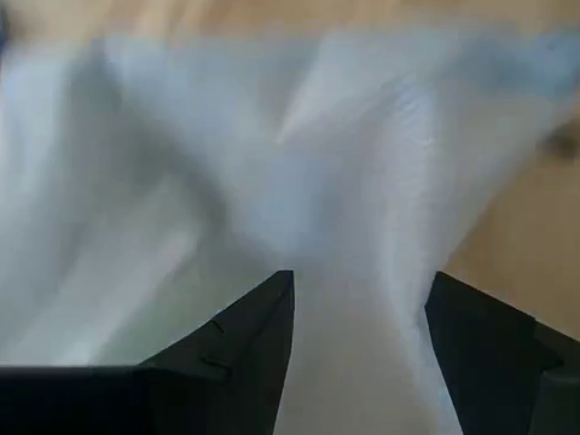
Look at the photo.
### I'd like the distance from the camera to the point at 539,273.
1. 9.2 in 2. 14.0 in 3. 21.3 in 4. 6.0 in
4.

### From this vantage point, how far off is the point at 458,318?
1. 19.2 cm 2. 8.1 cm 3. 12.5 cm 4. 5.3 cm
2.

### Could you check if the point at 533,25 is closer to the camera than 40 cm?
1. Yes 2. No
1.

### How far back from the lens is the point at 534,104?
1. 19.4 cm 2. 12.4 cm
1.

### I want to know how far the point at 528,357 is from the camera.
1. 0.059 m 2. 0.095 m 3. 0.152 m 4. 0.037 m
1.

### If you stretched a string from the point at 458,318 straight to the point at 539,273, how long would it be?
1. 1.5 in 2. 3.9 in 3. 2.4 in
2.

